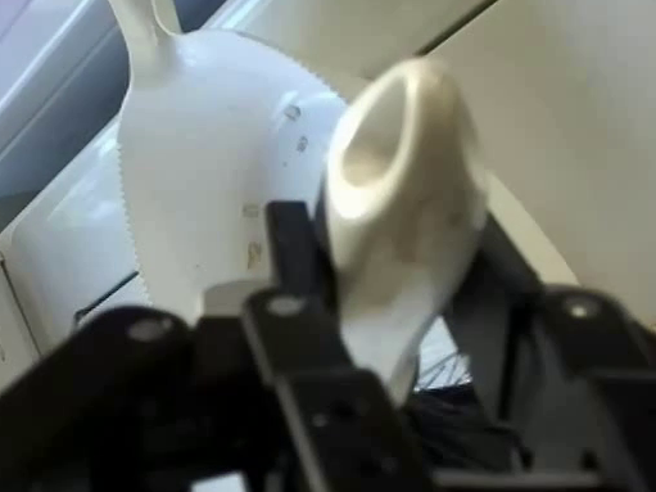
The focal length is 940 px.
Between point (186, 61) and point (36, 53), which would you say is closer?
point (186, 61)

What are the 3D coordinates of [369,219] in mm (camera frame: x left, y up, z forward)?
(-6, 4, 150)

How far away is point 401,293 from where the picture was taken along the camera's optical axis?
157 mm

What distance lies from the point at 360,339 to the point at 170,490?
0.160 feet

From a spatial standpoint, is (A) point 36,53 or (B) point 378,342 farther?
(A) point 36,53

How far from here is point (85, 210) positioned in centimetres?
60.3

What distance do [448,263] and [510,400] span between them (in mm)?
23

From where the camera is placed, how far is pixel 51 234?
632 mm

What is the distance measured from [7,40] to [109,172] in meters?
0.139

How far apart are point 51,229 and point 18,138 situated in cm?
11.7

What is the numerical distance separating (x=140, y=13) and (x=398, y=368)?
0.302 metres

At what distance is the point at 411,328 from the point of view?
0.161 m

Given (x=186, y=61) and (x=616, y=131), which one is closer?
(x=616, y=131)

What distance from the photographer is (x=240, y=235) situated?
497mm

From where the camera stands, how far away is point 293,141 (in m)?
0.471

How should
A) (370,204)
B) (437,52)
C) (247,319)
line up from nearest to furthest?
(247,319), (370,204), (437,52)

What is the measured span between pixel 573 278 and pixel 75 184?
0.342 meters

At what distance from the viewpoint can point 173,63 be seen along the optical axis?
427mm

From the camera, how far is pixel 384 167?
0.497 ft

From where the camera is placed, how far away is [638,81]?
36.3 cm

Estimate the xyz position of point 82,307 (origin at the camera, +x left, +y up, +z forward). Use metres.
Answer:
(0.167, -0.042, 0.630)

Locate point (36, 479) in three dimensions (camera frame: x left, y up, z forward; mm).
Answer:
(29, -23, 93)

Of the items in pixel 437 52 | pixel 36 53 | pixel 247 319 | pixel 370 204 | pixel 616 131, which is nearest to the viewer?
pixel 247 319
